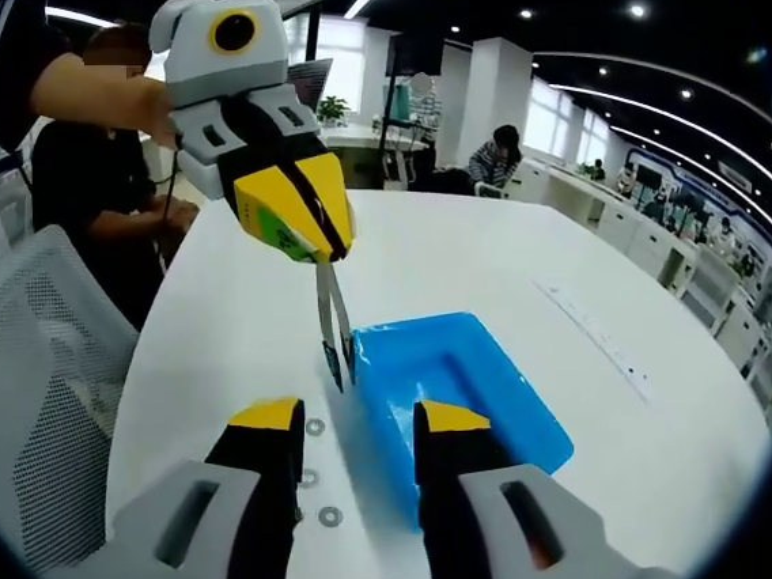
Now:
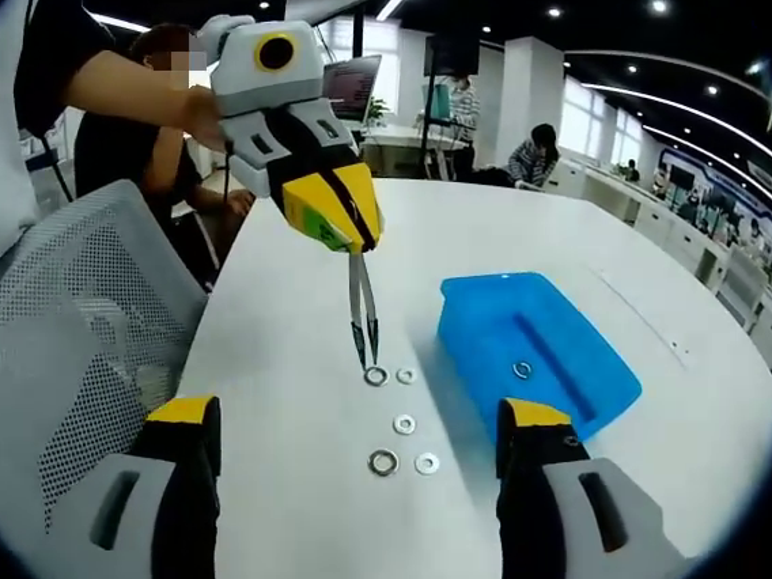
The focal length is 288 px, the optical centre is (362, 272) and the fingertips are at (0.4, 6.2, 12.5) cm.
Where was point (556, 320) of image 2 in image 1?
[485, 364]
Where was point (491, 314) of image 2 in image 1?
[417, 356]
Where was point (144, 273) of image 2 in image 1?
[78, 315]
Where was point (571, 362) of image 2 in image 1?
[501, 411]
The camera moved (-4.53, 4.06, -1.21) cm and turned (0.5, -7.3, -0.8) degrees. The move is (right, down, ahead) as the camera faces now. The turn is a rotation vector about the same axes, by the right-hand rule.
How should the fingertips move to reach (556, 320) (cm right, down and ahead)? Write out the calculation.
Same point in image 1: (485, 364)
Lens distortion: noticeable, but triangulation still works here
With the camera's turn undone = (485, 364) rotated by (-0.5, 7.3, 0.8) degrees = (530, 375)
Disparity in y = 375 - 320 = 55 px
Pixels from centre = 375 - 272 = 103 px
Depth = (focal length * move down - pixels from centre * move ahead) / disparity = (288 * 4.06 - 103 * (-1.21)) / 55 = (1169.28 - (-124.63)) / 55 = 1293.91 / 55 = 23.5 cm
Right of the camera: about 19.1 cm
Down from the camera: about 4.7 cm
Offset = (right, down, depth) - fingertips = (19.1, 4.7, 23.5) - (0.4, 6.2, 12.5) = (18.7, -1.5, 11.0) cm
Between the fingers? no
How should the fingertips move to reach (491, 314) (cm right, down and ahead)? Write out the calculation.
Same point in image 1: (417, 356)
Lens distortion: small
With the camera's turn undone = (417, 356) rotated by (-0.5, 7.3, 0.8) degrees = (455, 363)
Disparity in y = 363 - 314 = 49 px
Pixels from centre = 363 - 272 = 91 px
Depth = (focal length * move down - pixels from centre * move ahead) / disparity = (288 * 4.06 - 91 * (-1.21)) / 49 = (1169.28 - (-110.11)) / 49 = 1279.39 / 49 = 26.1 cm
Right of the camera: about 12.6 cm
Down from the camera: about 4.2 cm
Offset = (right, down, depth) - fingertips = (12.6, 4.2, 26.1) - (0.4, 6.2, 12.5) = (12.2, -2.0, 13.6) cm
Between the fingers? no
